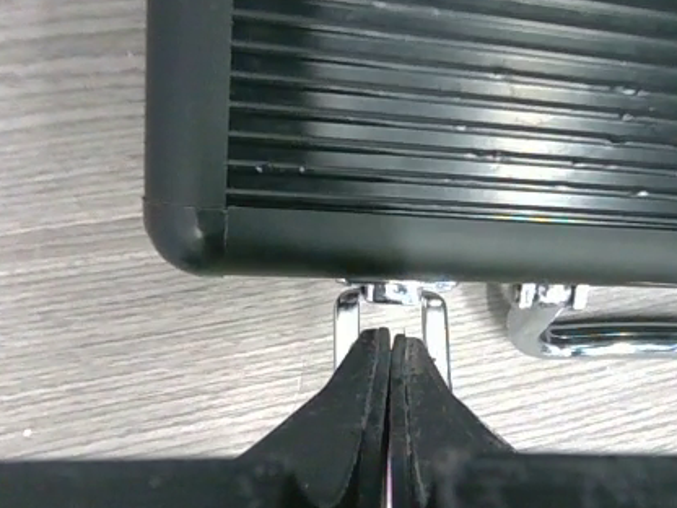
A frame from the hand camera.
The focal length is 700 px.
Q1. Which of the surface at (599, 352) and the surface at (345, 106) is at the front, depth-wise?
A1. the surface at (345, 106)

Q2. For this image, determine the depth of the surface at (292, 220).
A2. ~12.8 centimetres

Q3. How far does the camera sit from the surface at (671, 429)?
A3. ~22.8 centimetres

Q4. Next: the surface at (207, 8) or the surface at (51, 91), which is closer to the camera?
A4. the surface at (207, 8)

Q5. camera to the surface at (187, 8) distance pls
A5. ~11.8 centimetres

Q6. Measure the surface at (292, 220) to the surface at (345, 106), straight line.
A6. ~2.3 centimetres

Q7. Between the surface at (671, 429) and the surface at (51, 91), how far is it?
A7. ~21.4 centimetres

